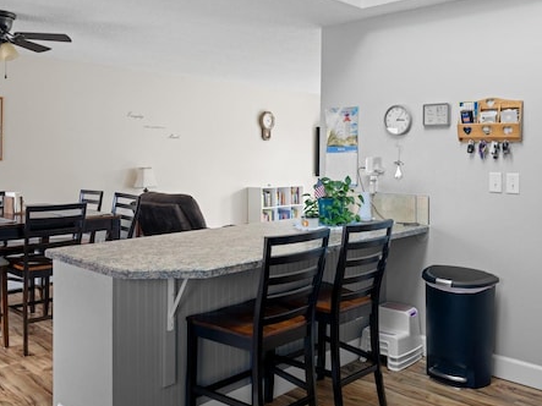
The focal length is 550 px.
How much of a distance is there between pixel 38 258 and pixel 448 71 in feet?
9.60

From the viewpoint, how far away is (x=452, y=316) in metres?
2.91

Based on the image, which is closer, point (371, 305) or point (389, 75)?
point (371, 305)

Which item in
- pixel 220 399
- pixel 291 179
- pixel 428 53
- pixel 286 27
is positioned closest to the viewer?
pixel 220 399

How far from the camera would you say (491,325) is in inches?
116

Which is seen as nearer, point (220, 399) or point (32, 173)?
point (220, 399)

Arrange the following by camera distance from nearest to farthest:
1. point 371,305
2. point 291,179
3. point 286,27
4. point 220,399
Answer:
point 220,399 < point 371,305 < point 286,27 < point 291,179

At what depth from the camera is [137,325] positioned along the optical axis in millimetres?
2289

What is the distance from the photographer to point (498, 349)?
10.2ft

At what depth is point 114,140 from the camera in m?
5.99

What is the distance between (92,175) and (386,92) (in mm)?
3502

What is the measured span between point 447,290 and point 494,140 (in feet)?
2.93

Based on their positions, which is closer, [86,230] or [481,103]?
[481,103]

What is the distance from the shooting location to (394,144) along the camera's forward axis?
3526 millimetres

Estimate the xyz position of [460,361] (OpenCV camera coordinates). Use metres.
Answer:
(1.02, 0.85, 2.93)

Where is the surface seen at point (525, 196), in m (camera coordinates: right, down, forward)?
(1.40, -0.04, 2.93)

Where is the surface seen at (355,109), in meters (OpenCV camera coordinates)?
(0.58, -0.65, 3.72)

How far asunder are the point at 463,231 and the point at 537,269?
47 cm

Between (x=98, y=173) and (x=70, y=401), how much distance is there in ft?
12.3

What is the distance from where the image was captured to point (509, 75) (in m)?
2.96

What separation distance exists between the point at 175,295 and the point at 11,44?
108 inches

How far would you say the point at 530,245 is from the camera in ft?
9.61

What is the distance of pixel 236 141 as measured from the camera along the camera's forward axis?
23.9ft
